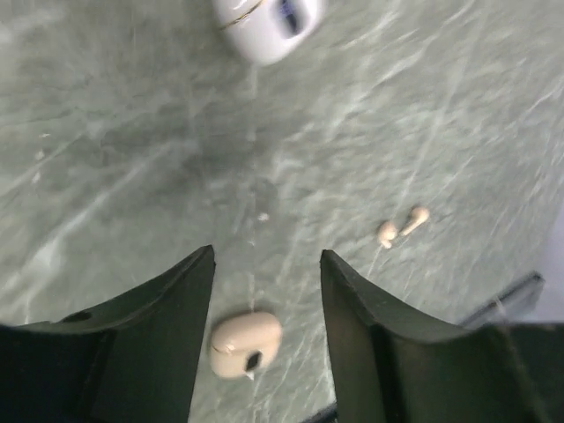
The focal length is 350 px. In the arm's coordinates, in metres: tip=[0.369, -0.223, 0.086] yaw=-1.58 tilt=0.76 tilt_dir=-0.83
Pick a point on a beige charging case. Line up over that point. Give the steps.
Beige charging case: pixel (245, 341)
Spot straight below the gripper: (204, 206)
Gap right in the image ≈ 0.015 m
Gap up in the image ≈ -0.096 m
Image right, in the arm's axes = (cos(yaw), sin(yaw)) = (cos(-1.58), sin(-1.58)) = (-0.009, -1.000)
Image up, in the arm's axes = (-sin(yaw), cos(yaw)) = (1.000, -0.009)
Move = gap right × image right + gap up × image up = 0.015 × (-0.009, -1.000) + (-0.096) × (1.000, -0.009) = (-0.096, -0.014) m
Target = tip + move = (0.369, -0.223) + (-0.096, -0.014) = (0.273, -0.237) m
Length of the move = √((-0.096)² + (-0.014)²) = 0.097 m
Already lined up (within 0.02 m)? 0.097 ≥ 0.02, so no
